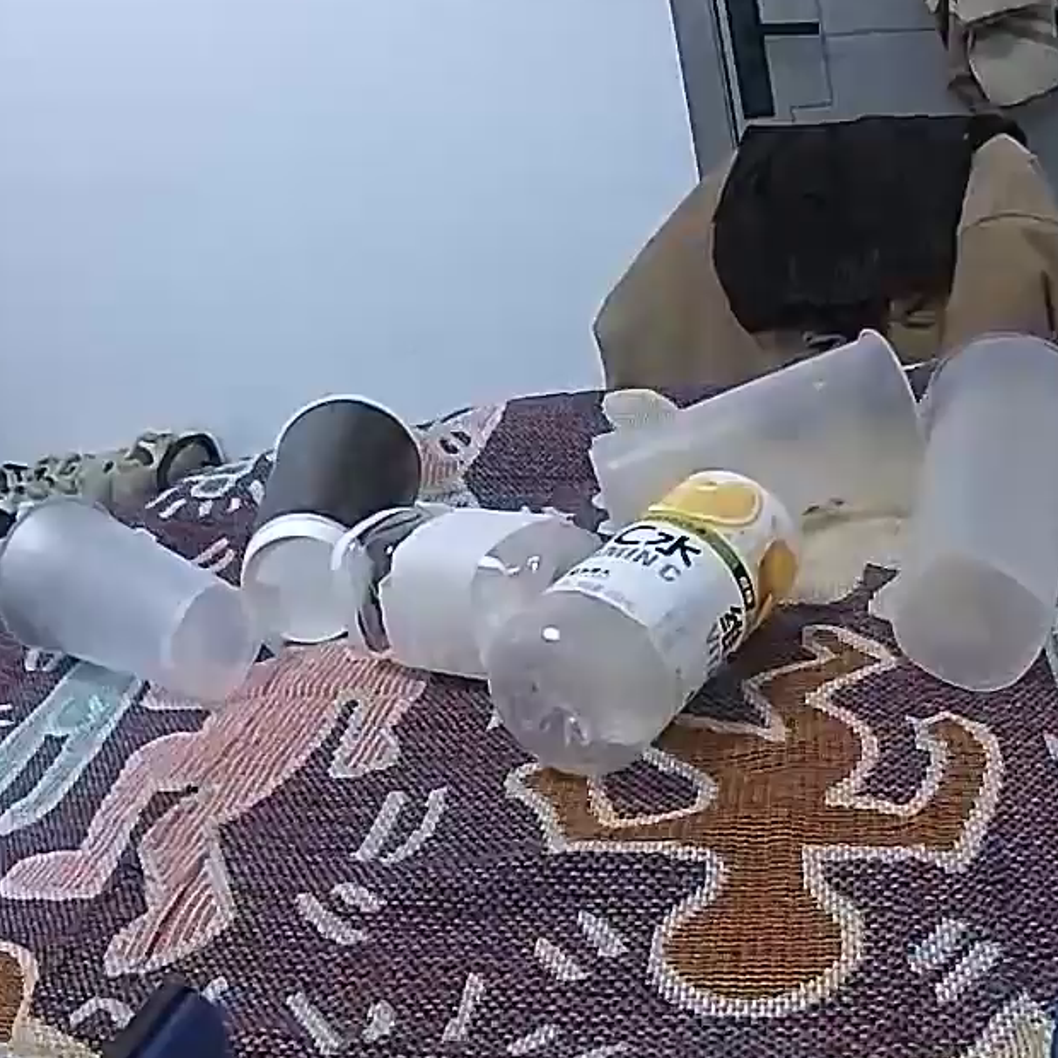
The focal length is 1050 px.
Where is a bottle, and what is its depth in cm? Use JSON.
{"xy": [592, 662], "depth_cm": 33.8}
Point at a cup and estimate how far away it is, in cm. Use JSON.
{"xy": [971, 601], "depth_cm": 34.3}
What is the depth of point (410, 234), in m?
1.72
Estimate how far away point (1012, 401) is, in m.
0.42
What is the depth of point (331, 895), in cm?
32.1
